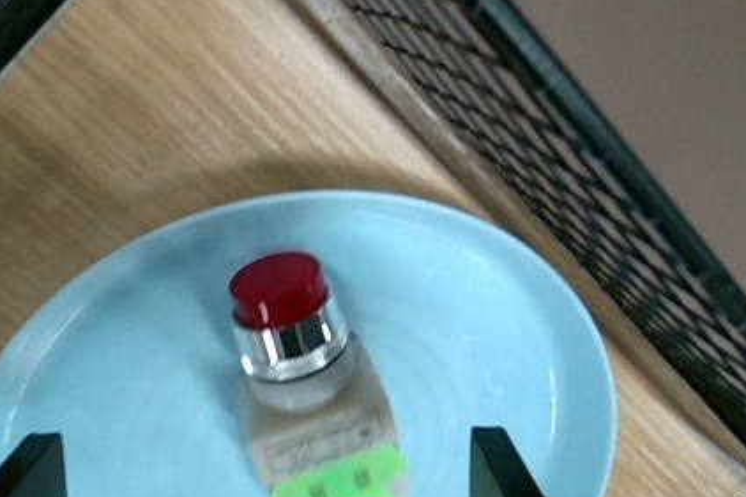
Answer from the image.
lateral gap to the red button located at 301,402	0.007 meters right
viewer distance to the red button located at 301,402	0.166 meters
